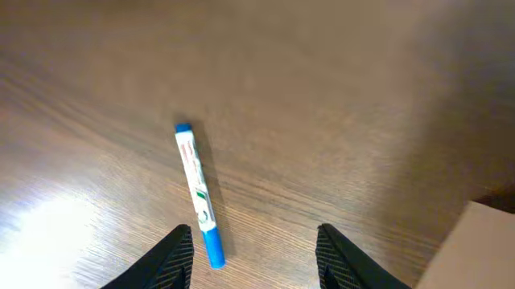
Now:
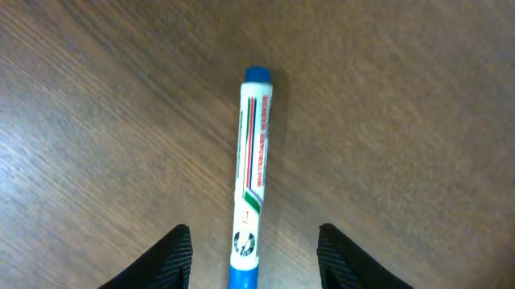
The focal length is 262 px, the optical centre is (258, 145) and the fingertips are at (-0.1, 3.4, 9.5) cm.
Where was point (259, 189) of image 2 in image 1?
[200, 186]
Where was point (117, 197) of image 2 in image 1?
[136, 210]
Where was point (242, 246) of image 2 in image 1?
[202, 219]
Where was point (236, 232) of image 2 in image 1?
[196, 212]
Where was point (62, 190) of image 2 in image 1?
[110, 214]
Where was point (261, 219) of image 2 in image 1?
[208, 201]
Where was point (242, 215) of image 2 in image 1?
[197, 202]
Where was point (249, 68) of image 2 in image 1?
[176, 126]
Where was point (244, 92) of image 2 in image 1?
[177, 139]
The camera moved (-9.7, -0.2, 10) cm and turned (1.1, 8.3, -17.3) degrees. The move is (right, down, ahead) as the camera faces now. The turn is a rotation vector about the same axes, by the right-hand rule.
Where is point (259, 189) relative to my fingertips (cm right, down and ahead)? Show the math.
Match in image 1: (200, 186)
Lens distortion: small
With the camera's turn undone = (200, 186) rotated by (-1.1, -8.3, 17.3) degrees = (148, 167)
Disparity in x = 148 - 259 = -111 px
Pixels from centre = 148 - 258 = -110 px
Depth = (focal length * move right - pixels from centre * move ahead) / disparity = (262 * (-9.7) - (-110) * 10) / (-111) = (-2541.4 - (-1100)) / (-111) = -1441.4 / (-111) = 13.0 cm
Right of the camera = (x - centre x) * depth / focal length = (259 - 258) * 13.0 / 262 = 0.0 cm
Down from the camera = (y - centre y) * depth / focal length = (189 - 145) * 13.0 / 262 = 2.2 cm
Offset = (right, down, depth) - fingertips = (0.0, 2.2, 13.0) - (-0.1, 3.4, 9.5) = (0.1, -1.2, 3.5) cm
Between the fingers? no
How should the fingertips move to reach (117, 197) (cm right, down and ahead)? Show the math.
Match in image 1: (136, 210)
Lens distortion: small
With the camera's turn undone = (136, 210) rotated by (-1.1, -8.3, 17.3) degrees = (69, 172)
Disparity in x = 69 - 117 = -48 px
Pixels from centre = 69 - 258 = -189 px
Depth = (focal length * move right - pixels from centre * move ahead) / disparity = (262 * (-9.7) - (-189) * 10) / (-48) = (-2541.4 - (-1890)) / (-48) = -651.4 / (-48) = 13.6 cm
Right of the camera = (x - centre x) * depth / focal length = (117 - 258) * 13.6 / 262 = -7.3 cm
Down from the camera = (y - centre y) * depth / focal length = (197 - 145) * 13.6 / 262 = 2.7 cm
Offset = (right, down, depth) - fingertips = (-7.3, 2.7, 13.6) - (-0.1, 3.4, 9.5) = (-7.2, -0.7, 4.1) cm
Between the fingers? no
